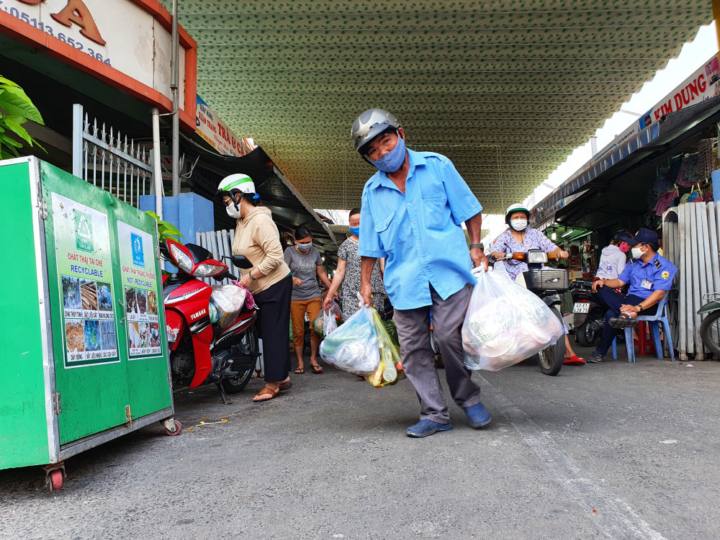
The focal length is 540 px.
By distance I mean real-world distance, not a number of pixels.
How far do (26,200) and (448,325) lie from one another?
2.23m

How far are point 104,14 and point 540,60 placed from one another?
19.8 feet

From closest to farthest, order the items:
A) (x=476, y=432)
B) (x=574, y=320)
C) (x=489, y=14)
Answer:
(x=476, y=432) < (x=489, y=14) < (x=574, y=320)

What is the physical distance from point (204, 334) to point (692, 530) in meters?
3.23

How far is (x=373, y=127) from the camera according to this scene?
3.20m

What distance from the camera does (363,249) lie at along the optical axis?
138 inches

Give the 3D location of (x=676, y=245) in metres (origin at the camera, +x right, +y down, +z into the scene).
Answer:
(3.93, -0.30, 6.71)

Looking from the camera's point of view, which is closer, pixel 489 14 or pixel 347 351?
pixel 347 351

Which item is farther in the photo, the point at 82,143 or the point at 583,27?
the point at 583,27

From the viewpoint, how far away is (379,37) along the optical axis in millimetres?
7664

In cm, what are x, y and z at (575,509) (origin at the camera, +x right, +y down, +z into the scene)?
(77, 85, 192)

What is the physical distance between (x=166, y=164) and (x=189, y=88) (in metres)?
1.20

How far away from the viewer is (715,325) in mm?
6258

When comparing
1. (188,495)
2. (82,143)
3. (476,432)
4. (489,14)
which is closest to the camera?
(188,495)

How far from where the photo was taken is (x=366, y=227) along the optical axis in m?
3.48

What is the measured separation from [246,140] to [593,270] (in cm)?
952

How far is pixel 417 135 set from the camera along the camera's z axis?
1141 cm

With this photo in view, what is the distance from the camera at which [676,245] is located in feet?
22.0

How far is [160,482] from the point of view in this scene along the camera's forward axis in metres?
2.46

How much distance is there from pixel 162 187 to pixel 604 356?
5.84m

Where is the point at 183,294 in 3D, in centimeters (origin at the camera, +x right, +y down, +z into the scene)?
(-128, 18, 390)

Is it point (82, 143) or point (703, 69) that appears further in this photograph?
point (703, 69)

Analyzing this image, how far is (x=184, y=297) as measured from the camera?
390 centimetres
